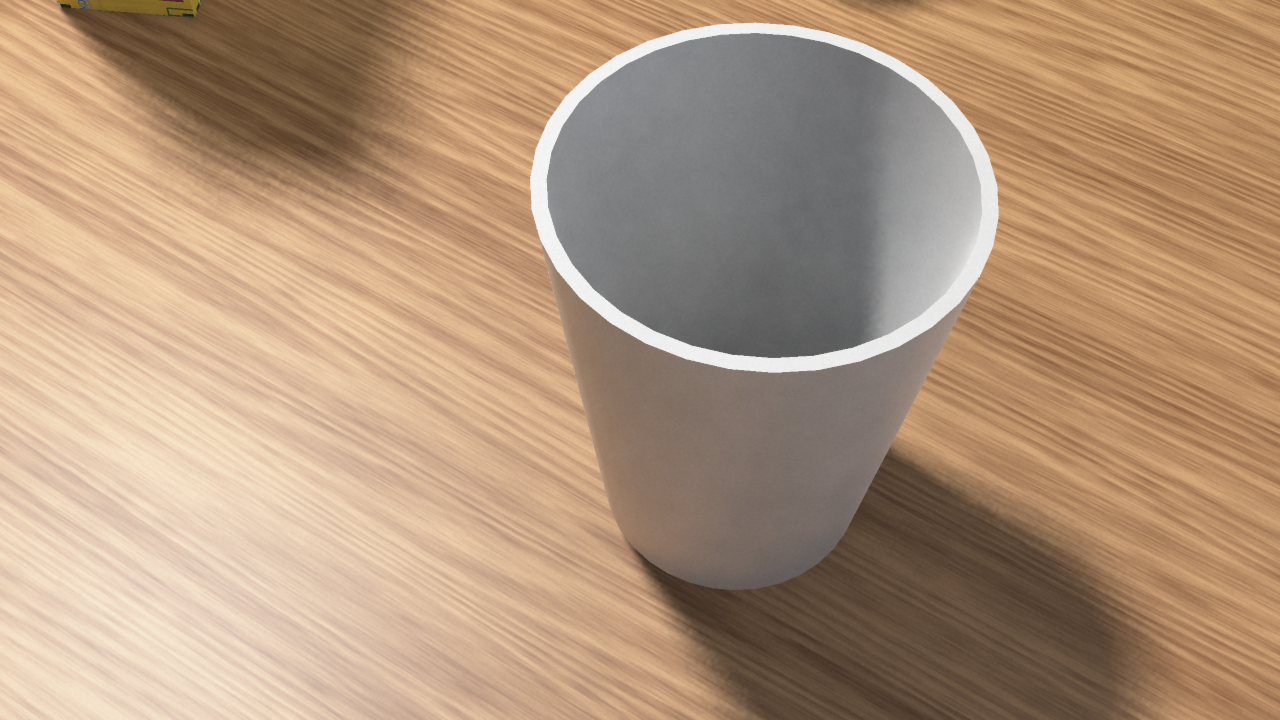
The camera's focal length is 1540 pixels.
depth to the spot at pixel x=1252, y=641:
34 cm
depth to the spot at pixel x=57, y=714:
33 cm
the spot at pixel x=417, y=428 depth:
37 cm
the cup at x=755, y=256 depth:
35 cm
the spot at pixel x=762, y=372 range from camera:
26 cm
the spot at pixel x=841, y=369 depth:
26 cm
